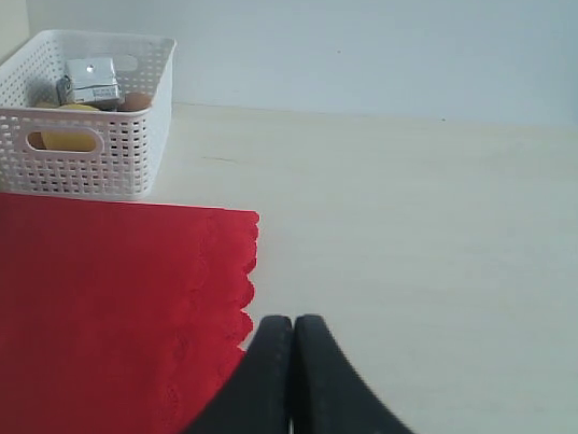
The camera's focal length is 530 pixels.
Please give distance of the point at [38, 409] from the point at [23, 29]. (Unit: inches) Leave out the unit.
17.2
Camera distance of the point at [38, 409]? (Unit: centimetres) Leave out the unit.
29.6
